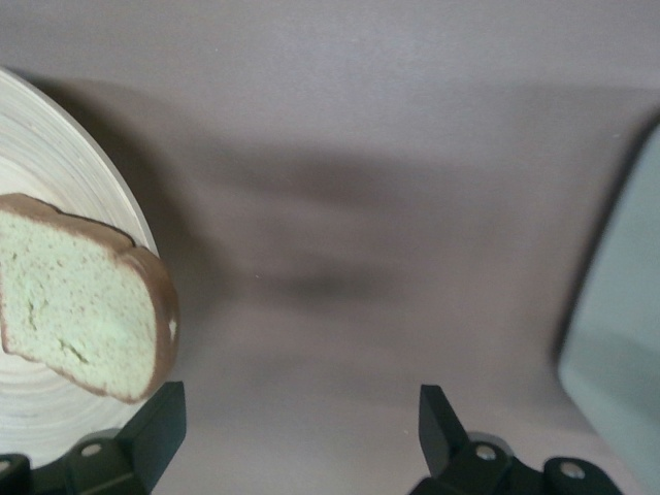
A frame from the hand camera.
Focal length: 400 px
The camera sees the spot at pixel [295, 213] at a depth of 31 cm.
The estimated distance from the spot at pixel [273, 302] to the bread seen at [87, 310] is 13 cm.
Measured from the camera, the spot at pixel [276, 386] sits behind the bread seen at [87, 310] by 9 cm.
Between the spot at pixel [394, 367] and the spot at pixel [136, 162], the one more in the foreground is the spot at pixel [136, 162].
